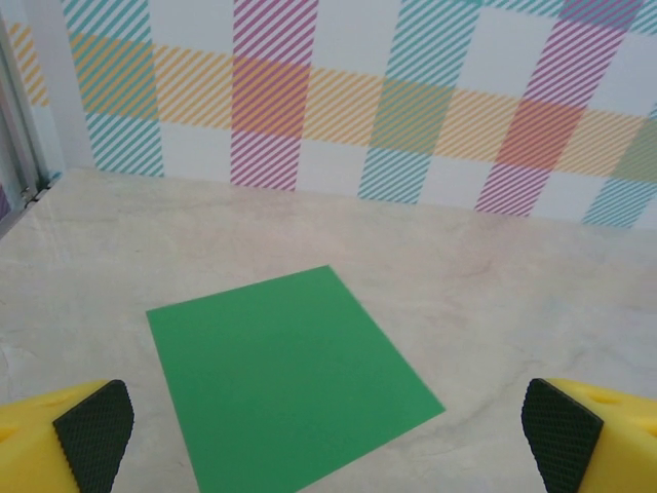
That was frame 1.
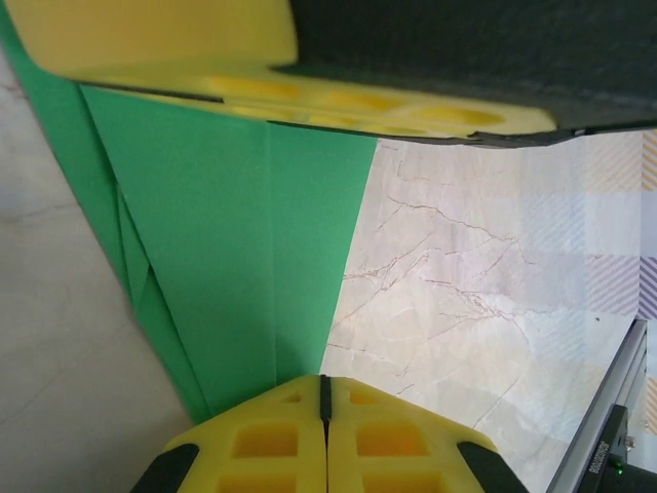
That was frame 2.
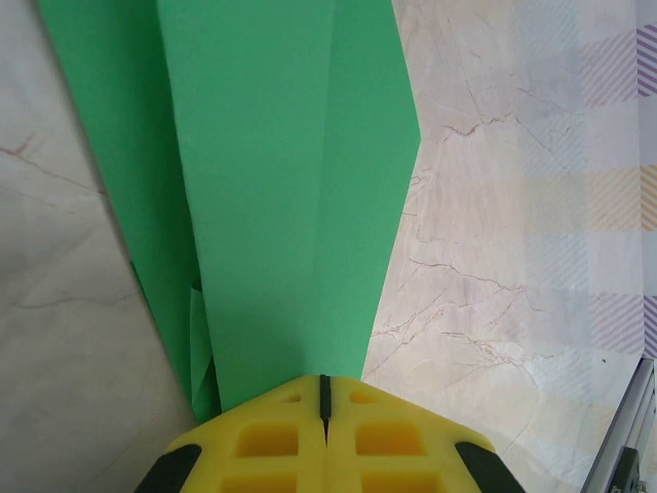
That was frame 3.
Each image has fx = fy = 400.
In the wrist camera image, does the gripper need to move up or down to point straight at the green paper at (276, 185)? up
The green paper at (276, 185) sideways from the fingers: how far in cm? left: 1.1
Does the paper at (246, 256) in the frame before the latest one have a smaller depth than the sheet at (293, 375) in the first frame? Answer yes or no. yes
